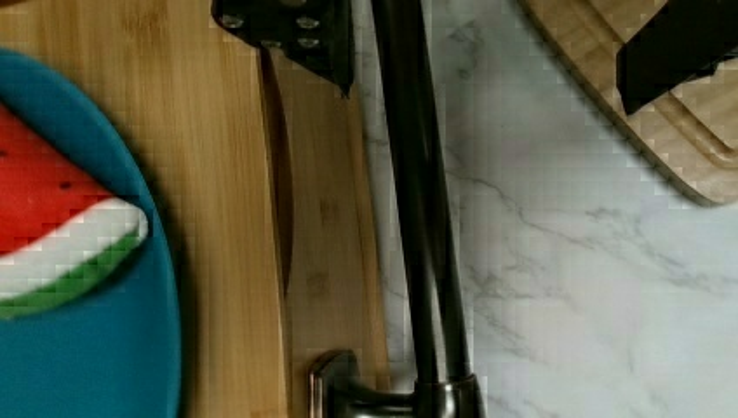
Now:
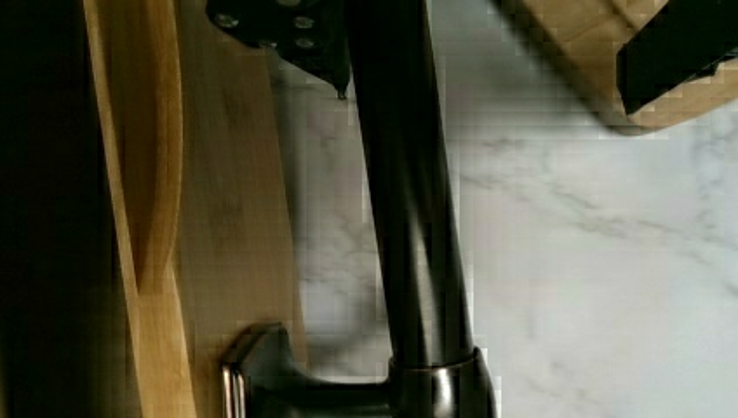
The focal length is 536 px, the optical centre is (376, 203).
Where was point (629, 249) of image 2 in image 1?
[714, 301]
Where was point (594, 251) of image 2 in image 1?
[684, 302]
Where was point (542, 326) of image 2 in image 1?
[640, 363]
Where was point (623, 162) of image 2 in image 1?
[706, 229]
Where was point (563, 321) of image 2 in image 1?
[658, 359]
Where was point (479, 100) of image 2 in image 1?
[581, 179]
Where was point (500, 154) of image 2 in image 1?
[600, 221]
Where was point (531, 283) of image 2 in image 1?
[630, 326]
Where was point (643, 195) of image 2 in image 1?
[724, 256]
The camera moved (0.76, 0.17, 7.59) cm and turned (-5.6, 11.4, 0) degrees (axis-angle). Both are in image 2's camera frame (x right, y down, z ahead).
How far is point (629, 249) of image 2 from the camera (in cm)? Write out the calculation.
Same point in image 1: (714, 301)
Lens distortion: small
Corrected for the turn = (714, 301) rotated by (5.6, -11.4, 0) degrees = (577, 241)
Shift in x = 577 - 629 = -52 px
Pixels from centre = 577 - 376 = 201 px
Depth = (focal length × move right - pixels from centre × move ahead) / shift = (536 × 0.76 - 201 × 7.59) / (-52) = (407.36 - 1525.59) / (-52) = -1118.23 / (-52) = 21.5 cm
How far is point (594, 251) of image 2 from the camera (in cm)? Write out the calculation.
Same point in image 1: (684, 302)
Lens distortion: small
Corrected for the turn = (684, 302) rotated by (5.6, -11.4, 0) degrees = (552, 242)
Shift in x = 552 - 594 = -42 px
Pixels from centre = 552 - 376 = 176 px
Depth = (focal length × move right - pixels from centre × move ahead) / shift = (536 × 0.76 - 176 × 7.59) / (-42) = (407.36 - 1335.84) / (-42) = -928.48 / (-42) = 22.1 cm
